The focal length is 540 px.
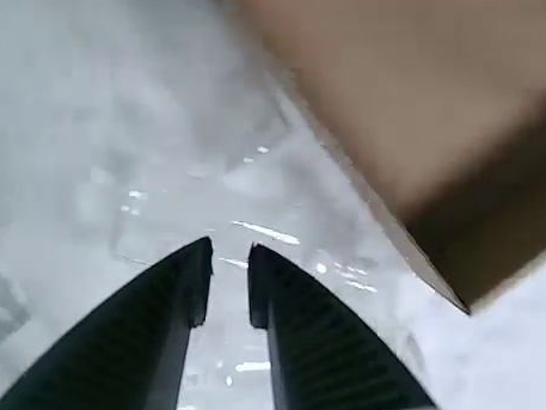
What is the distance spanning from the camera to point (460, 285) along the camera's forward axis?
232 millimetres

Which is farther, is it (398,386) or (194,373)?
(194,373)

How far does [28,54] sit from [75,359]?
0.17 metres

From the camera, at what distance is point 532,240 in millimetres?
225

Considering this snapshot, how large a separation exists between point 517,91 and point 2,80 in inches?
8.92

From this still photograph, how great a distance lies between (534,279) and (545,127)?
7.3 cm

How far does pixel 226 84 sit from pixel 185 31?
2.8cm

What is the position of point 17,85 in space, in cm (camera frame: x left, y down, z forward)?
(10.9, -5.1, 22.8)

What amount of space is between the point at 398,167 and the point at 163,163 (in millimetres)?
107

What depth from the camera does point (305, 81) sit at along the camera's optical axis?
0.24m

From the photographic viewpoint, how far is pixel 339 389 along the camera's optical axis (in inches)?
3.58

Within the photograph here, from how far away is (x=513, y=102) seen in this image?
24.8cm

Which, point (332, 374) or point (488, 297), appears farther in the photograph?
point (488, 297)

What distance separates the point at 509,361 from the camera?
10.80 inches

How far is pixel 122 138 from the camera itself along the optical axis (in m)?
0.24

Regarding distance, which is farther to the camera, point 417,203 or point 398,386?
point 417,203

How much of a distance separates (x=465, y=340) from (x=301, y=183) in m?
0.11

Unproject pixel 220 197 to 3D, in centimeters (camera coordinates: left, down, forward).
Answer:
(2.4, -0.3, 24.4)

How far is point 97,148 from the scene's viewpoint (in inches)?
9.28

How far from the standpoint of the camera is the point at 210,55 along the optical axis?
23.6 centimetres

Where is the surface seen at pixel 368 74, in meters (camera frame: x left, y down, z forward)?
(-0.042, -0.058, 0.240)
